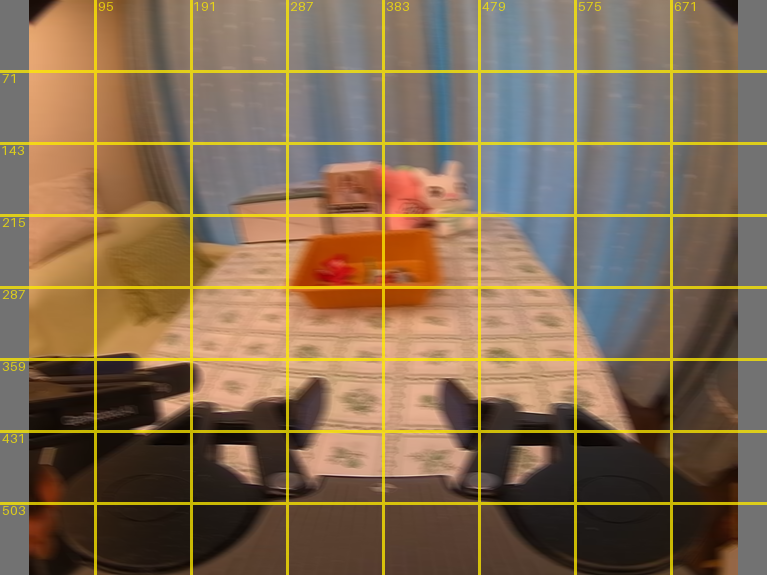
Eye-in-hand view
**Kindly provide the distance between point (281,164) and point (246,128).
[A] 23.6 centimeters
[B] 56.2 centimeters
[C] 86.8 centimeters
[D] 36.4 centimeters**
A

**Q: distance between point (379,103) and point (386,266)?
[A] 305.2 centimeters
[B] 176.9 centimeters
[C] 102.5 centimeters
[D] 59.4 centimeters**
D

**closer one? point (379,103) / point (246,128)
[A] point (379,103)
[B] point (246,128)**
A

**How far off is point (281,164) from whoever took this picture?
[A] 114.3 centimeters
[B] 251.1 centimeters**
A

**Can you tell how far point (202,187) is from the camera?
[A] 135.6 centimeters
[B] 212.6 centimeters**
A

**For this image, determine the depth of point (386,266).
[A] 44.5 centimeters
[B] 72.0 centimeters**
B

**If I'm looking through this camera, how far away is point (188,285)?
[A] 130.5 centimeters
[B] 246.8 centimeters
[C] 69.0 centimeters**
A

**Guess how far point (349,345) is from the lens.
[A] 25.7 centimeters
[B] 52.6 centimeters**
B

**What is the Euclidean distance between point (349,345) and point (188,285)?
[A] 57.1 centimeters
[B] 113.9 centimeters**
B

